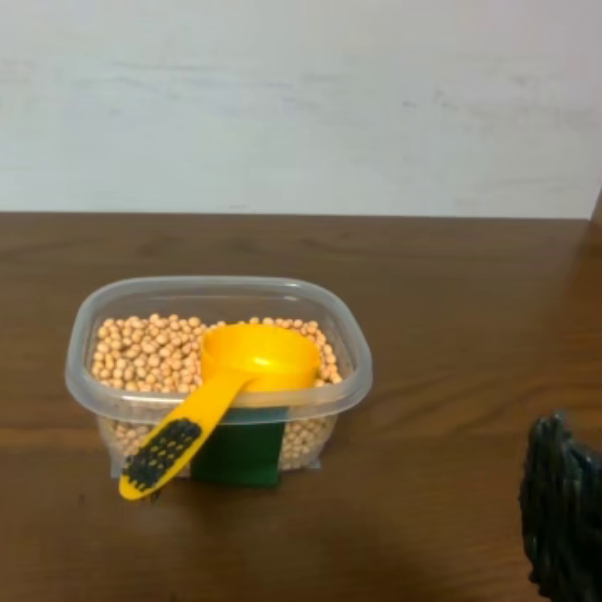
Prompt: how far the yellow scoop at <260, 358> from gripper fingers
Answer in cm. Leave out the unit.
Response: 20.1

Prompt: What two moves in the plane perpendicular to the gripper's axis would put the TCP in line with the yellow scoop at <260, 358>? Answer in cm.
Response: 1.1 to the right / 8.1 down

